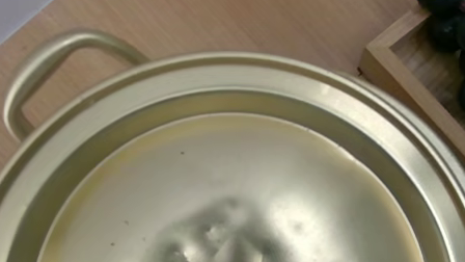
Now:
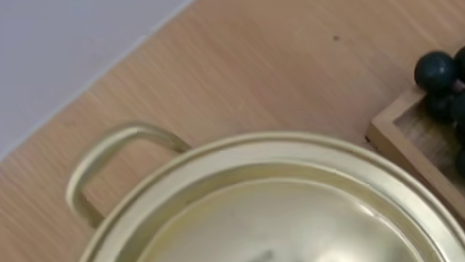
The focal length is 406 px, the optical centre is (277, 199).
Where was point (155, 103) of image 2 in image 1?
[120, 28]
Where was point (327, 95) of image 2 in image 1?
[316, 20]
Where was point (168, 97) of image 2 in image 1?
[136, 20]
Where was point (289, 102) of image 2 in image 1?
[272, 28]
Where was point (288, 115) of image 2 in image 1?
[271, 43]
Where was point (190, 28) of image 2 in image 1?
out of view
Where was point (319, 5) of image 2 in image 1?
out of view
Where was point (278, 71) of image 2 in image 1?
out of view
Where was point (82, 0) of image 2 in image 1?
out of view
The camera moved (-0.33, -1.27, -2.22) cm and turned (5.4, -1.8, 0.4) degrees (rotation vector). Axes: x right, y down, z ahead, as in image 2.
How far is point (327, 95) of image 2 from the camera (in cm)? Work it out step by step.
Same point in image 1: (316, 20)
Lens distortion: small
With the camera's turn undone = (316, 20) rotated by (-5.4, 1.8, -0.4) degrees = (326, 63)
Shift in y = 63 − 95 = -32 px
Pixels from centre = 63 − 199 = -136 px
Depth = (focal length × move down − pixels from centre × move ahead) / shift = (406 × (-1.27) − (-136) × (-2.22)) / (-32) = (-515.62 − 301.92) / (-32) = -817.54 / (-32) = 25.5 cm
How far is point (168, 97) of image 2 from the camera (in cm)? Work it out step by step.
Same point in image 1: (136, 20)
Lens distortion: small
With the camera's turn undone = (136, 20) rotated by (-5.4, 1.8, -0.4) degrees = (154, 66)
Shift in y = 66 − 97 = -31 px
Pixels from centre = 66 − 199 = -133 px
Depth = (focal length × move down − pixels from centre × move ahead) / shift = (406 × (-1.27) − (-133) × (-2.22)) / (-31) = (-515.62 − 295.26) / (-31) = -810.88 / (-31) = 26.2 cm
